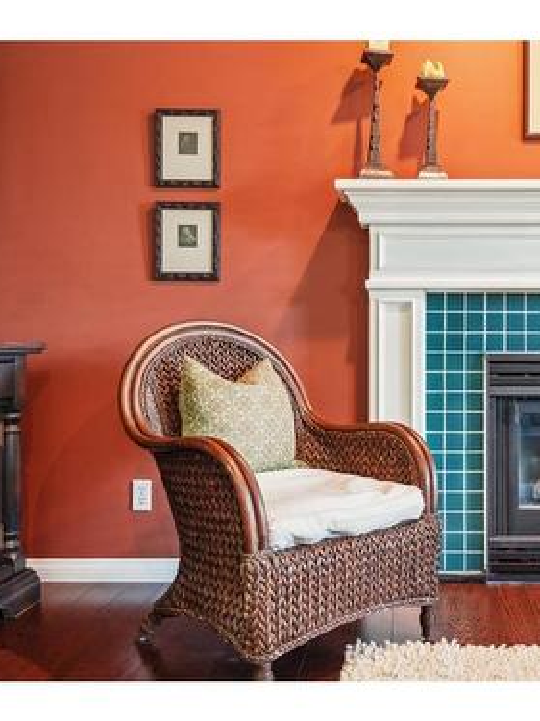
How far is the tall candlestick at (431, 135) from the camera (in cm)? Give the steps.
Endpoints: (432, 76), (429, 178)
Actual size ≈ 36.1 cm
Apparent size = √((432 − 429)² + (178 − 76)²) = 102 px
Focal length ≈ 900 px
Distance from the camera = focal length × actual size ÷ apparent size = 900 × 36.1 ÷ 102 = 318.5 cm
